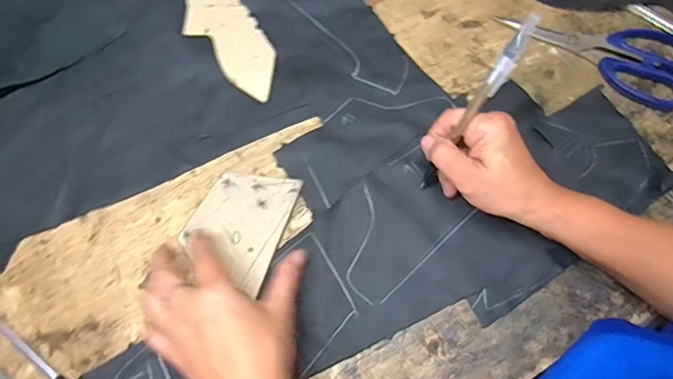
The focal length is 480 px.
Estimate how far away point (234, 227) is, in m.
0.397
